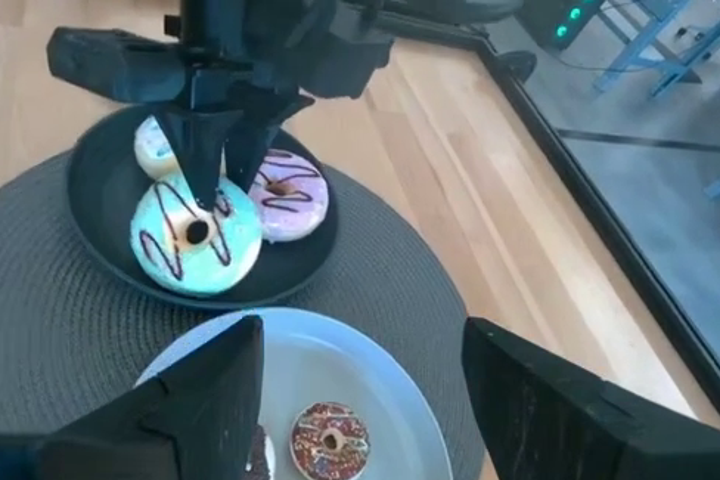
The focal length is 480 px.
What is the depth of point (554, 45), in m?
3.451
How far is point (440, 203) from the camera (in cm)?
47.7
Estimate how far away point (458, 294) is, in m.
0.409
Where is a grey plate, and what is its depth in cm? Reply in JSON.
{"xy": [329, 364], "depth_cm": 32.2}
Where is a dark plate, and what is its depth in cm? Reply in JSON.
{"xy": [106, 179], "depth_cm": 33.9}
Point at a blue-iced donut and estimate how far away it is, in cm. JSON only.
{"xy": [195, 245], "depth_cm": 29.4}
